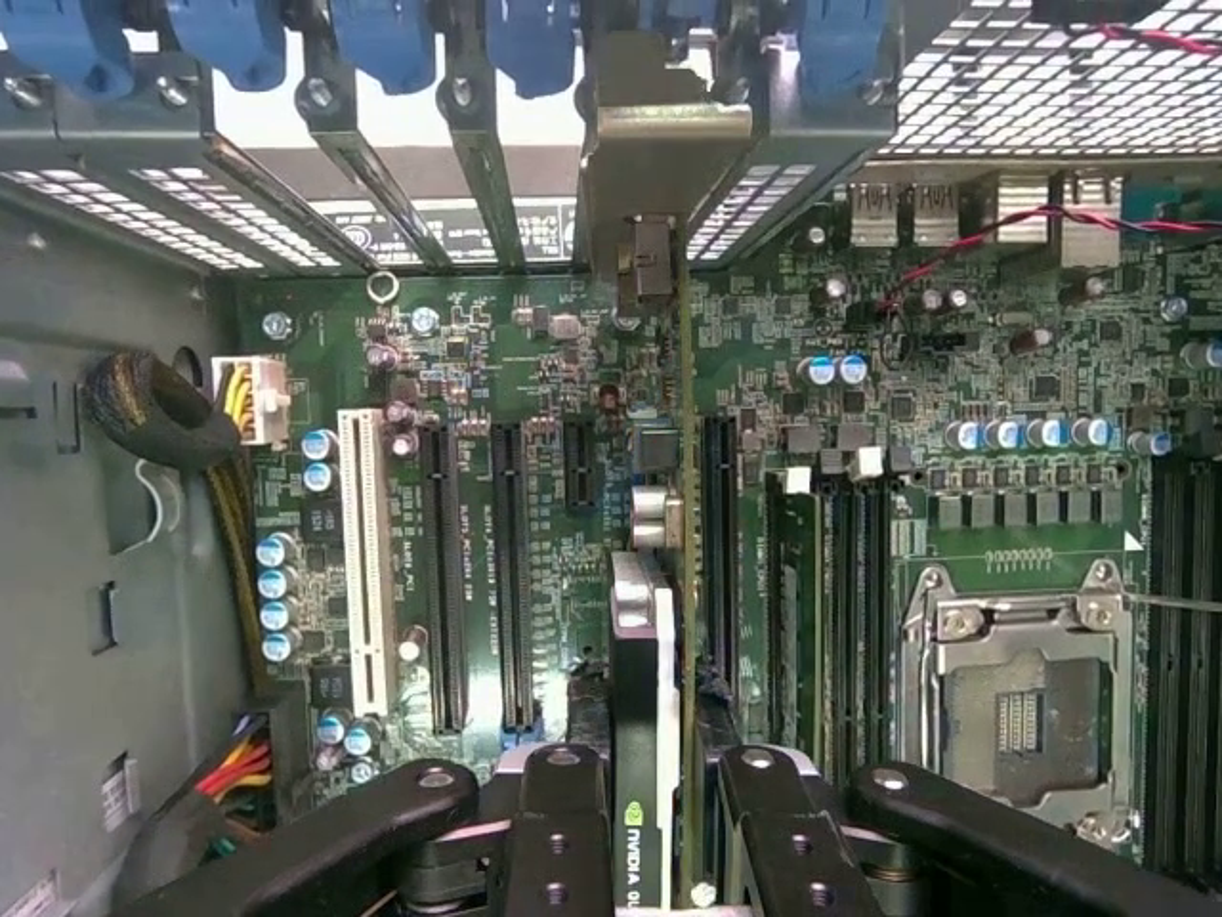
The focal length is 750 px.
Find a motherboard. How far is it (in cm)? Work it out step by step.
Location: (923, 516)
Edge pixels: (263, 538), (1151, 548)
Span in pixels = √((1151 - 263)² + (548 - 538)²) = 888 px
True span ≈ 27.2 cm
Distance = focal length · true span / span in pixels = 750 · 27.2 / 888 = 23.0 cm
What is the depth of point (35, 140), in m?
0.107
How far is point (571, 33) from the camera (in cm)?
10.1
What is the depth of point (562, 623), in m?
0.225
